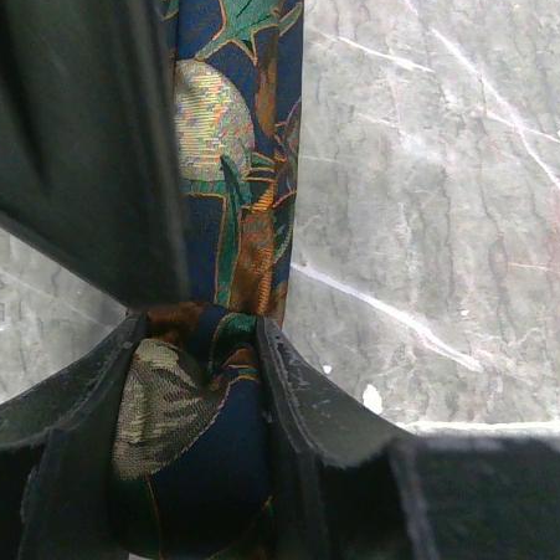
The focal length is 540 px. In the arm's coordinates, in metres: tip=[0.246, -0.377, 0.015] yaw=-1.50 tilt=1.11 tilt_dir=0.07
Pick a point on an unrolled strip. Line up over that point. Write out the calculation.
Unrolled strip: pixel (236, 126)
Going straight down, the gripper lands at: (206, 330)
Gap right in the picture ≈ 0.008 m
Gap up in the picture ≈ 0.057 m
Picture right, in the arm's axes = (cos(yaw), sin(yaw)) = (cos(-1.50), sin(-1.50)) = (0.071, -0.997)
Picture up, in the arm's axes = (-sin(yaw), cos(yaw)) = (0.997, 0.071)
Move = gap right · picture right + gap up · picture up = 0.008 · (0.071, -0.997) + 0.057 · (0.997, 0.071) = (0.057, -0.004) m
Target = tip + move = (0.246, -0.377) + (0.057, -0.004) = (0.303, -0.381) m
Distance to move = √(0.057² + (-0.004)²) = 0.057 m
Lined up to begin with (within 0.02 m)? 0.057 ≥ 0.02, so no
